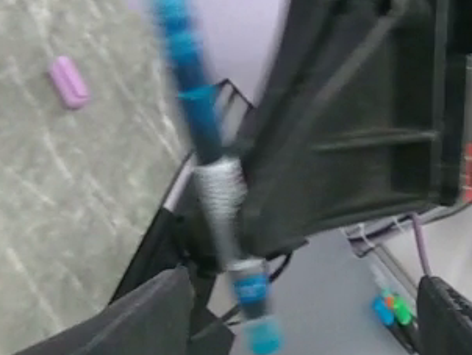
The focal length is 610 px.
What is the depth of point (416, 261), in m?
1.034
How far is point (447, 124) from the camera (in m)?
0.197
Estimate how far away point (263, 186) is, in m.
0.153
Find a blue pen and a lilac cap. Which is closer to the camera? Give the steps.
Blue pen: pixel (219, 177), depth ≈ 14.5 cm
Lilac cap: pixel (69, 83), depth ≈ 54.1 cm
Comparison: 14.5 < 54.1
Closer to the camera: blue pen
